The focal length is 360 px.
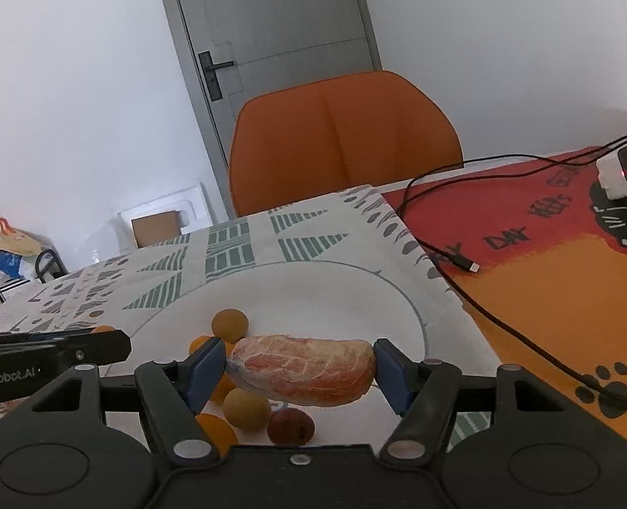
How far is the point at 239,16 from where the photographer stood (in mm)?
1325

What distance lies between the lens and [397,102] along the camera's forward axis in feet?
2.299

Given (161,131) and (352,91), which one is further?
(161,131)

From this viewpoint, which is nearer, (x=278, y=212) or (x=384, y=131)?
(x=278, y=212)

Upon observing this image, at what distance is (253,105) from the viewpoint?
69.5cm

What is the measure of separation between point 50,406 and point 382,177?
73.1cm

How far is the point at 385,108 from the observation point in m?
0.710

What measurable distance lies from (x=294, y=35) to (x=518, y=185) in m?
1.363

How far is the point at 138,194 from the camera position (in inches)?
62.72

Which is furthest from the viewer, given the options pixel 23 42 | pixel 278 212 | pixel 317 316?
pixel 23 42

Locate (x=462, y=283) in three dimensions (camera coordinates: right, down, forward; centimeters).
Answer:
(12.1, 2.4, 27.8)

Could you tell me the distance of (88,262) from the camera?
59.57 inches

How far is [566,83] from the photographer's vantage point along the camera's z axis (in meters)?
0.558

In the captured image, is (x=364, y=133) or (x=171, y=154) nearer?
(x=364, y=133)

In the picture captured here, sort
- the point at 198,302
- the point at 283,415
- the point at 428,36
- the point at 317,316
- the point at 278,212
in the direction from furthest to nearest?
the point at 428,36
the point at 278,212
the point at 198,302
the point at 317,316
the point at 283,415

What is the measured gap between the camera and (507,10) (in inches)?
24.45

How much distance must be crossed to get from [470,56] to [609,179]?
2.394 ft

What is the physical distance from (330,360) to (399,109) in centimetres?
69.2

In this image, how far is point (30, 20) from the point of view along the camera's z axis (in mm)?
1085

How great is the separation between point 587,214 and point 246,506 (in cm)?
42.7

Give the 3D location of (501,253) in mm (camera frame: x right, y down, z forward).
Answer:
(171, -1, 301)

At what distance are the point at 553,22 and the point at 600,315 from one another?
66.0 centimetres

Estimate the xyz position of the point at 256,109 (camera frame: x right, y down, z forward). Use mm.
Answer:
(-114, -294, 693)
